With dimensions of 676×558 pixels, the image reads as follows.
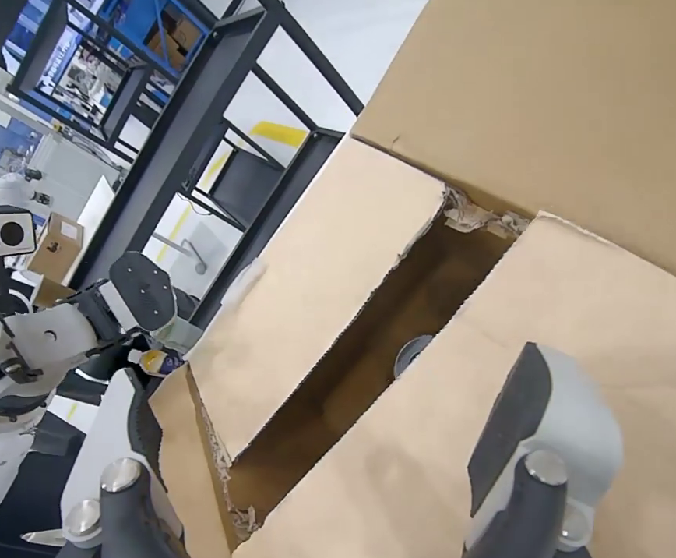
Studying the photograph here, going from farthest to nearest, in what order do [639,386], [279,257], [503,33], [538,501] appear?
[279,257] → [503,33] → [639,386] → [538,501]

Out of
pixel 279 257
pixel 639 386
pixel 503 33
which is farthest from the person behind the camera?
pixel 279 257

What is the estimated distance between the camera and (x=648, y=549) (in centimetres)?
9.5

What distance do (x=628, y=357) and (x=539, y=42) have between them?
0.158 m

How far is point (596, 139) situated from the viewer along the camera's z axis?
0.507ft

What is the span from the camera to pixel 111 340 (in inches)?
10.99

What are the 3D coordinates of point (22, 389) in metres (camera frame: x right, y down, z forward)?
(-0.227, 0.079, 0.258)

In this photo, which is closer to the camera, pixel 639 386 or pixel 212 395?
pixel 639 386

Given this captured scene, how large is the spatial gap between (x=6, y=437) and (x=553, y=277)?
0.434 metres

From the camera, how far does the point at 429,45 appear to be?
25.2cm

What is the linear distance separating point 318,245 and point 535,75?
15.2 centimetres

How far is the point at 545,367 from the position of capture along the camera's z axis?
7.8 cm

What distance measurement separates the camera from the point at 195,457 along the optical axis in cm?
24.6

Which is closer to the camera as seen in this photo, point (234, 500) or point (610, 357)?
point (610, 357)

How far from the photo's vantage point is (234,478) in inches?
9.33

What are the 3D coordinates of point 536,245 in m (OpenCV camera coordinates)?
(0.082, -0.012, 0.156)

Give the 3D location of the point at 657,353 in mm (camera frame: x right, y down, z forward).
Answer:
(102, 24, 114)

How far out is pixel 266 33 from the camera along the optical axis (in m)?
0.649

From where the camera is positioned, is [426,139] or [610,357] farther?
[426,139]

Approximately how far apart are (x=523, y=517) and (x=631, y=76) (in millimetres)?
176

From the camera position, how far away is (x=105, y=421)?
85mm

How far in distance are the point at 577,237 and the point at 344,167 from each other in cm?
16.7

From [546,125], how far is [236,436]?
0.247 metres
